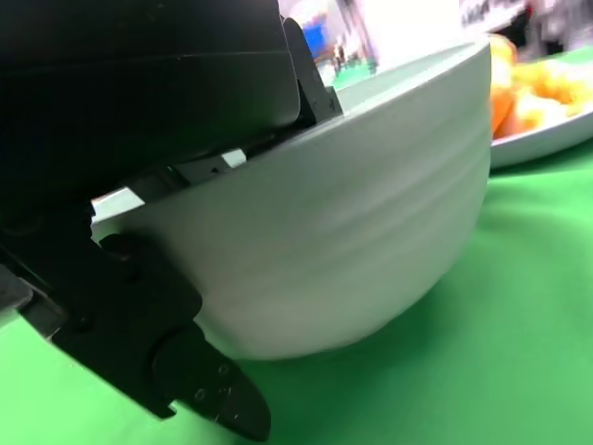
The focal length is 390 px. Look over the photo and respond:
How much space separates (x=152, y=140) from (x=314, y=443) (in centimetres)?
11.7

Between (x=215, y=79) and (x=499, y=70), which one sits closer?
(x=215, y=79)

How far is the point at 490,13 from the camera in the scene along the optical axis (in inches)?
92.00

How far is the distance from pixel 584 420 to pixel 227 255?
0.103 metres

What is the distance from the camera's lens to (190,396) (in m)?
0.086

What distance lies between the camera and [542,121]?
0.864 ft

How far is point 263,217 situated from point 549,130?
226mm

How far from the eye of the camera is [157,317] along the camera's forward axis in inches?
3.16

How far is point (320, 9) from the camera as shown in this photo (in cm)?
106.7

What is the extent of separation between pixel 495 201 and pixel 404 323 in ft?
0.356

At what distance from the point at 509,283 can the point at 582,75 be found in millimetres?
228

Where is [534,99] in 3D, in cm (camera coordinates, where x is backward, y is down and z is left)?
(-28.0, -9.2, -17.8)

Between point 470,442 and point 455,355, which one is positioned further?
point 455,355

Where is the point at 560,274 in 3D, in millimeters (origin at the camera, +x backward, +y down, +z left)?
(-152, 21, -107)

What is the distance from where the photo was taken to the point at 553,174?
22.7 centimetres

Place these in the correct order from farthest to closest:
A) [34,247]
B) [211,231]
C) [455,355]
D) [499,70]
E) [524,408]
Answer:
1. [499,70]
2. [455,355]
3. [524,408]
4. [211,231]
5. [34,247]

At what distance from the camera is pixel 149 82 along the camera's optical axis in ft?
0.201

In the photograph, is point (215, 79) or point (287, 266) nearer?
point (215, 79)

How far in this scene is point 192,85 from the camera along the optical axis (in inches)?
2.58

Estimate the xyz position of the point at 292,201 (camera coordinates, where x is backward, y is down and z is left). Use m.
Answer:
(-0.084, -0.004, 0.001)

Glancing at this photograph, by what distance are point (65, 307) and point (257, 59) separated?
0.187 ft

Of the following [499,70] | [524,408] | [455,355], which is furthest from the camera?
[499,70]

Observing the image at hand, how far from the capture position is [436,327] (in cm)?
15.6
